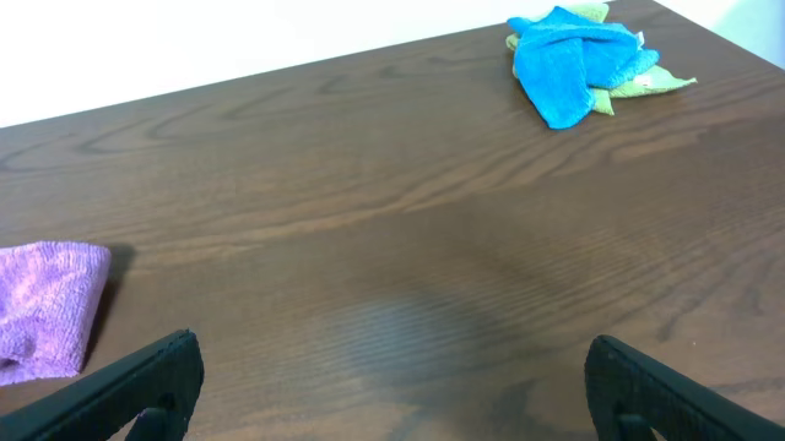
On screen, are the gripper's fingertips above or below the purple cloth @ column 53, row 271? In the 2D image, the gripper's fingertips are below the purple cloth @ column 53, row 271.
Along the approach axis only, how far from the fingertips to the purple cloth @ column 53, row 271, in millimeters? About 208 millimeters, forward only.
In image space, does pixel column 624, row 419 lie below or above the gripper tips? In the frame, pixel column 624, row 419 is below the gripper tips.
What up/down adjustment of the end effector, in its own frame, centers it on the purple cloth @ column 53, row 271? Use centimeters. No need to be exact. It's 11 centimeters down.
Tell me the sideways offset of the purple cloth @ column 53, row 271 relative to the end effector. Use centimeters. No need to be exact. 28 centimeters left.
